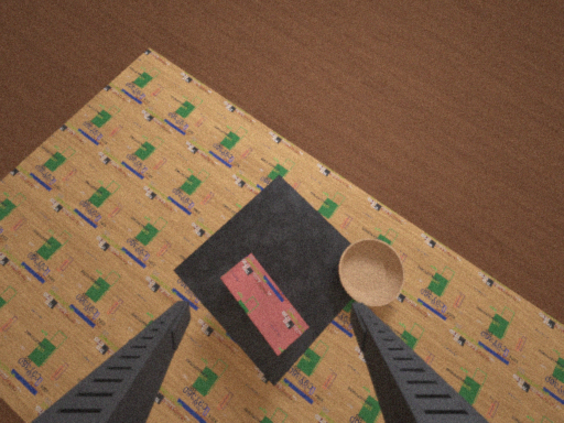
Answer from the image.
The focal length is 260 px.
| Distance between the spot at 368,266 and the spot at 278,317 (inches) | 10.1 |
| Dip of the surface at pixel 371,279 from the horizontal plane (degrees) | 0 |
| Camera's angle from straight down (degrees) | 15 |
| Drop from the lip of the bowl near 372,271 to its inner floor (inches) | 1.6 |
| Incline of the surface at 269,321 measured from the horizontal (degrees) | 0 |
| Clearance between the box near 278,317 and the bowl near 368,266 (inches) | 4.2 |
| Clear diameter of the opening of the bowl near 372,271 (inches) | 5.3 |
